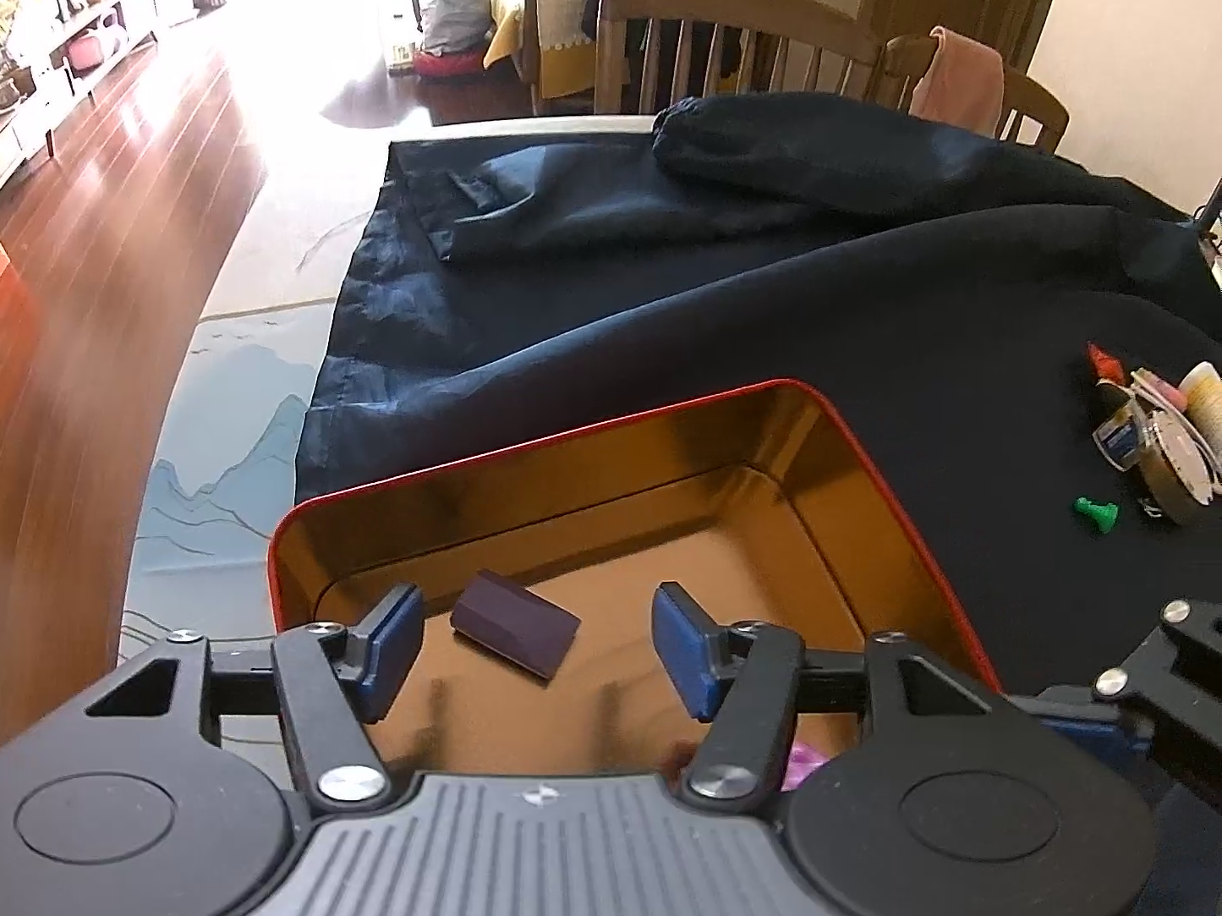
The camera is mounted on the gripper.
The real-world length of the dark purple block comes to approximately 37 millimetres.
Comparing the dark purple block and the dark blue cloth, the more distant object is the dark blue cloth.
The dark purple block has a width of 23 millimetres.
